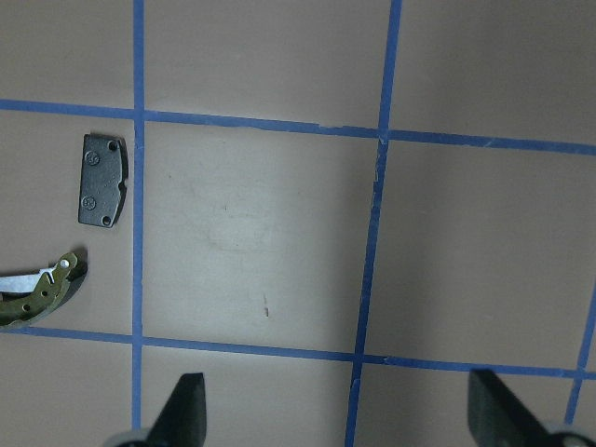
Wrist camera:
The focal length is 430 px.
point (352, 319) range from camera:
45.9 centimeters
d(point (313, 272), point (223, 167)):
14.2 centimeters
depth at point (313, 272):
45.0 centimeters
